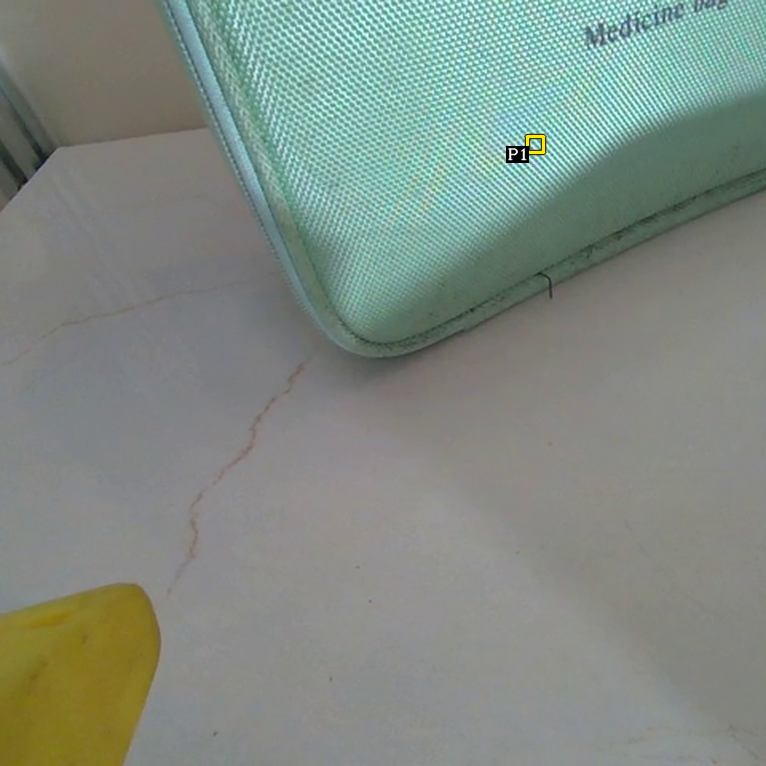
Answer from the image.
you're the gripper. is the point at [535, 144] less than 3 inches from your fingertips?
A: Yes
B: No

B

